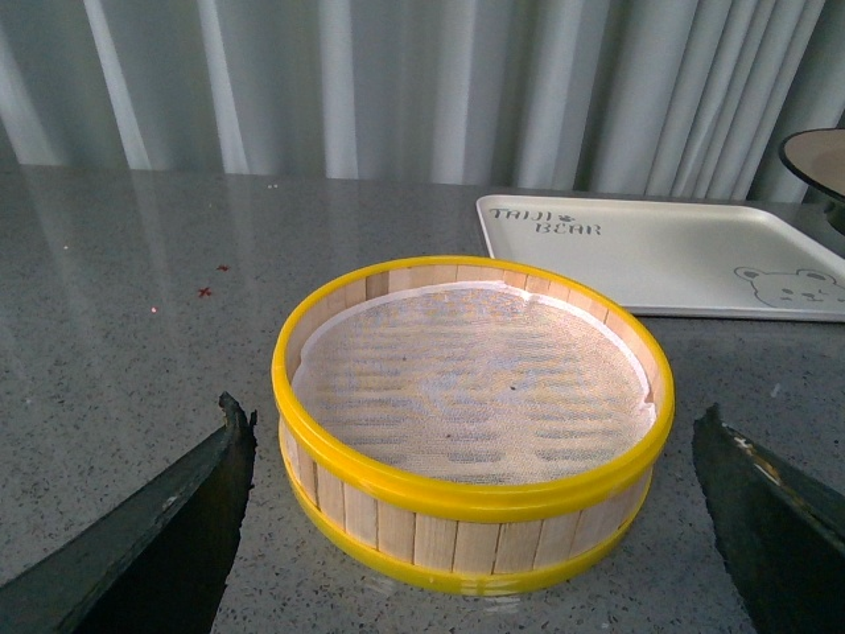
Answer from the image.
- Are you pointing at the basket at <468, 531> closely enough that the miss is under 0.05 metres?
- Nope.
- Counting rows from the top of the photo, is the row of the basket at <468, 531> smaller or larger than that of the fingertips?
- Larger.
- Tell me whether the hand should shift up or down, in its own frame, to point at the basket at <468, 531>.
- Down.
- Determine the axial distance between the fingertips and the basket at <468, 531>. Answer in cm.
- 6.6 centimetres.
